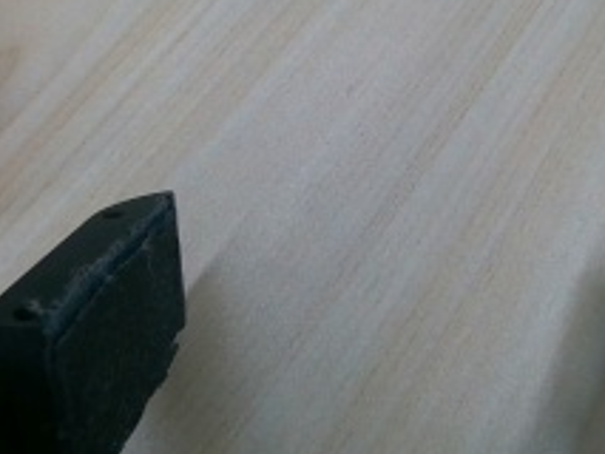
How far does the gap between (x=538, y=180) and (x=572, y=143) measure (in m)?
0.011

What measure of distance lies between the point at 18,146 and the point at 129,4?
0.040 m

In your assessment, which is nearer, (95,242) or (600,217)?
(95,242)

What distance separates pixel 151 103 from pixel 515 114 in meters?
0.073

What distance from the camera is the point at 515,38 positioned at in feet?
0.412

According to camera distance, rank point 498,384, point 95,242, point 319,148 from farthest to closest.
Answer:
point 319,148
point 498,384
point 95,242

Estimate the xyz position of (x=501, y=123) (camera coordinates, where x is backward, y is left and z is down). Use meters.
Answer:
(-0.118, -0.039, -0.020)

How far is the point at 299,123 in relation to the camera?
122 millimetres

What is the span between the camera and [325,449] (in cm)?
9.7

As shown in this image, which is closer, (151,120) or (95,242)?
(95,242)

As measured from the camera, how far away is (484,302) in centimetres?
10.3

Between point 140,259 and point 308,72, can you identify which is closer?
point 140,259

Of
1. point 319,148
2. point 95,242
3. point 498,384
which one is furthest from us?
point 319,148

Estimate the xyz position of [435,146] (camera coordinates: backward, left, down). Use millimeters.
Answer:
(-117, -26, -16)

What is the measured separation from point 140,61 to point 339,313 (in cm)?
6.9

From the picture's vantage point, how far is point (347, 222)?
112 mm

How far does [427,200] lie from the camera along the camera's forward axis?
112 mm

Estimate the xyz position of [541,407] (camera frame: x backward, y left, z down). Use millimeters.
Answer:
(-96, -38, 29)

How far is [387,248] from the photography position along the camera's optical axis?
10.9 centimetres

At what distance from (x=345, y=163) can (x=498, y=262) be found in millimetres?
34

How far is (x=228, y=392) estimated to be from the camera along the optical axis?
0.102m

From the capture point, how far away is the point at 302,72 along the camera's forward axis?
0.127 m
